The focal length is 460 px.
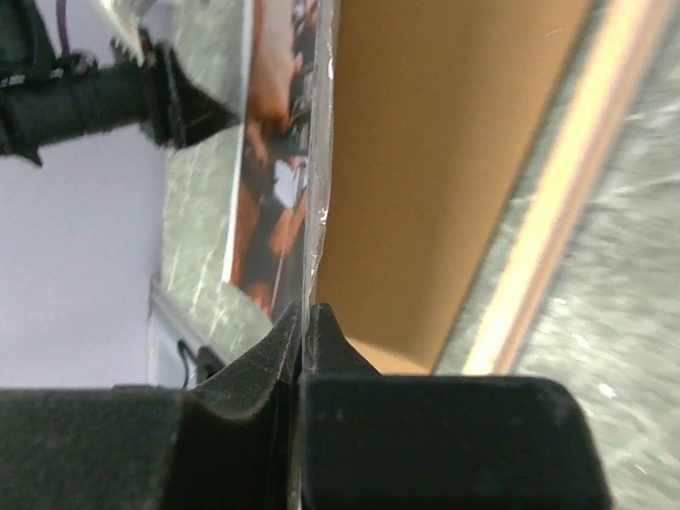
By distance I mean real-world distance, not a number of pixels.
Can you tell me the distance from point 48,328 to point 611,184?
744 mm

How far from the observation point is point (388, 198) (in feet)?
1.17

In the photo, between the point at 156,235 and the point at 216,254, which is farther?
the point at 156,235

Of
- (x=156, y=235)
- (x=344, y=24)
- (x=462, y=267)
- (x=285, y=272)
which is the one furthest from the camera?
(x=156, y=235)

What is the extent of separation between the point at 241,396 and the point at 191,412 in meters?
0.04

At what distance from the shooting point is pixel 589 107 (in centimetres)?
24.0

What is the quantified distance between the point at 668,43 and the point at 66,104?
42.2 cm

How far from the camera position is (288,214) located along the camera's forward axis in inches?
17.75

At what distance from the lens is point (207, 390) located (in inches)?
3.01

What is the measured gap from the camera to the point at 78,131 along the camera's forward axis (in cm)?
39.8

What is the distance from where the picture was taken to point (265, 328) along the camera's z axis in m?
0.52

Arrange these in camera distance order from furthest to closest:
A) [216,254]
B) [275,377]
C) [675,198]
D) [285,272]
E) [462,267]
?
1. [216,254]
2. [285,272]
3. [462,267]
4. [675,198]
5. [275,377]

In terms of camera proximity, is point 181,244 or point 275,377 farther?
point 181,244

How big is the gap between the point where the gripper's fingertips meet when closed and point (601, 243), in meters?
0.18

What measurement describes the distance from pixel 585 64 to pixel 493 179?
7.9 centimetres

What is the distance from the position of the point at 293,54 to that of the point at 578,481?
438mm

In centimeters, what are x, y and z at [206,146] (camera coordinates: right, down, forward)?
(-16.9, -13.7, 57.6)

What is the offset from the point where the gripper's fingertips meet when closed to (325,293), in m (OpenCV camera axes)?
(-0.004, 0.018, 0.277)

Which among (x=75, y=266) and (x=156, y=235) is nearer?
(x=75, y=266)

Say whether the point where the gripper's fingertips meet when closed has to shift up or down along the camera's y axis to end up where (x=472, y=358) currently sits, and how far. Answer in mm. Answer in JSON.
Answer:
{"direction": "down", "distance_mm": 53}

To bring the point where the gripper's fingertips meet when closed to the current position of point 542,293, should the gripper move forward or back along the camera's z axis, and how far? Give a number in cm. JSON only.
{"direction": "forward", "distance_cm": 13.0}

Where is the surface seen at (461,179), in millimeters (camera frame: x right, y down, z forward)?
(81, -50, 308)

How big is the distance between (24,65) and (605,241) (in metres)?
0.43

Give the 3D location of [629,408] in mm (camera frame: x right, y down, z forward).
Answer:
(156, 83, 251)

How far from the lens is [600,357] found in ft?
0.85

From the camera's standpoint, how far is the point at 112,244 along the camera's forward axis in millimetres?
695

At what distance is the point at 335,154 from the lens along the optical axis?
0.40 metres
